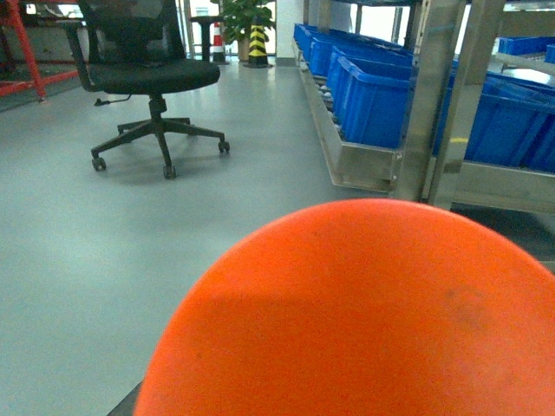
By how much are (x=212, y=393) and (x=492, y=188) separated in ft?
3.207

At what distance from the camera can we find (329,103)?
3.842 ft

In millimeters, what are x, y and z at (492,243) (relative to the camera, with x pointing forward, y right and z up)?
(77, 46, -6)

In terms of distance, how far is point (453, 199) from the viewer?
88.8 cm

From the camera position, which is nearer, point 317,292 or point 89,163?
point 317,292

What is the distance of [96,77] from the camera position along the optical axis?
4.267 ft

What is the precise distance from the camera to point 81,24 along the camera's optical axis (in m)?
1.354

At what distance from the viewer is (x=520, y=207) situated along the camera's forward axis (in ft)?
2.969

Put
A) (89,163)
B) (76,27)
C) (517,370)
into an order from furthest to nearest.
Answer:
(89,163)
(76,27)
(517,370)

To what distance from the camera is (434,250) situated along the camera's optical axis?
2.96 inches

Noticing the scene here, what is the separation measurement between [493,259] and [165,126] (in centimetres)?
178.2

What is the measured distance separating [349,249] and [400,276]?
0.012 m

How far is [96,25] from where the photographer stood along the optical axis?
1.497 meters

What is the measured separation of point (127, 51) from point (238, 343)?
1.870 metres

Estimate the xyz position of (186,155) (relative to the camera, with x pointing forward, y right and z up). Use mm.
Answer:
(1744, -499, 302)

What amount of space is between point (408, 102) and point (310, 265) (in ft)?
2.416

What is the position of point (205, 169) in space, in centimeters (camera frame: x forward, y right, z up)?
(159.7, -36.9, 21.2)

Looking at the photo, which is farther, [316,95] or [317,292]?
[316,95]

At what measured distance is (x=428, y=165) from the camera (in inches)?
32.59

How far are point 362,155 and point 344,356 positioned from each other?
2.574 ft

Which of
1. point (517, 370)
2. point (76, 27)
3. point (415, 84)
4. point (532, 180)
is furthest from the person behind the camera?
point (76, 27)

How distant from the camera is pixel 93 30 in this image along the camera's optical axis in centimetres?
150.9

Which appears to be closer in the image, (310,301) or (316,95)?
(310,301)
